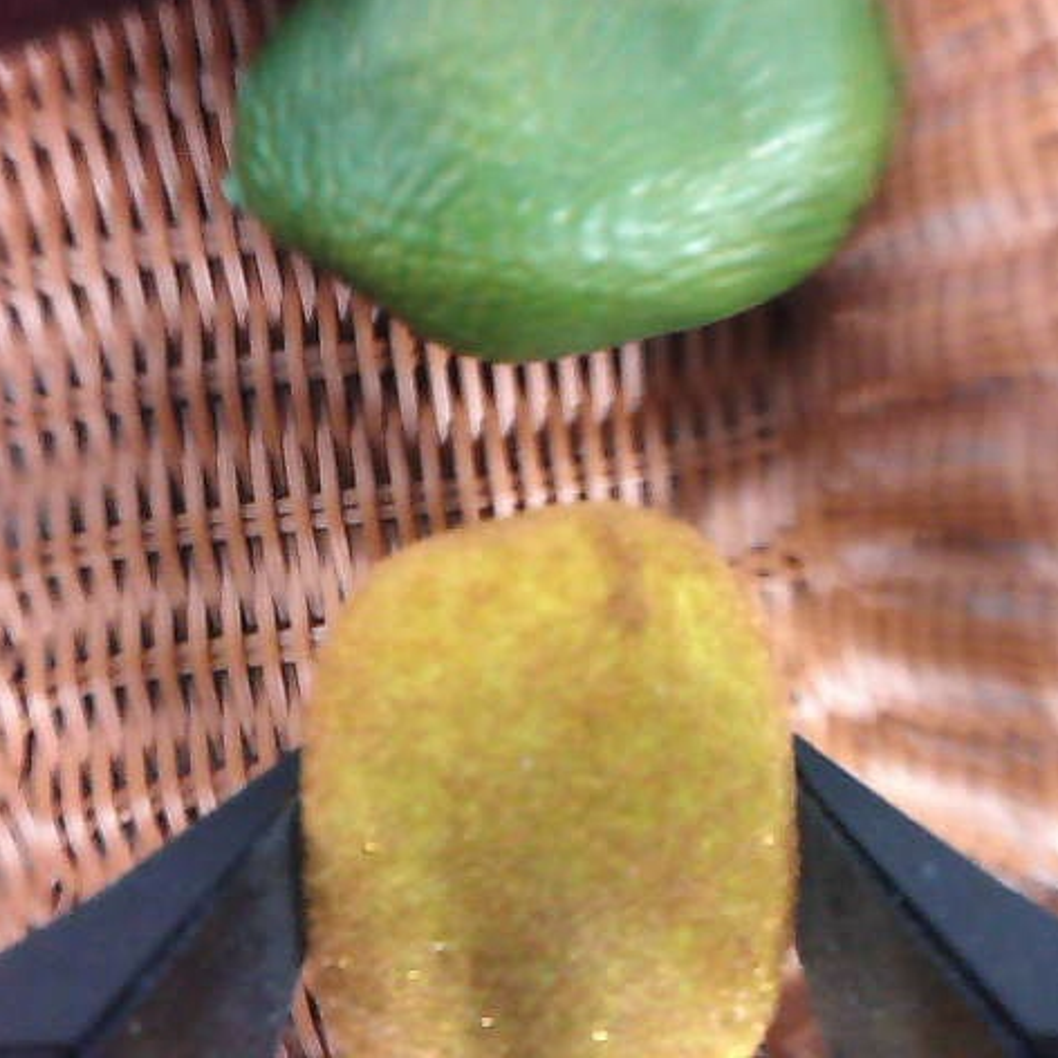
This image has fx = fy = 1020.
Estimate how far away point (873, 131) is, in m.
0.130
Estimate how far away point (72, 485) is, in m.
0.168
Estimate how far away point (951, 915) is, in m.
0.081
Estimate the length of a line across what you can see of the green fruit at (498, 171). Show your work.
Physical span ~ 8.5 cm
Edges: (229, 171), (879, 171)
Apparent span = 879 - 229 = 650 px
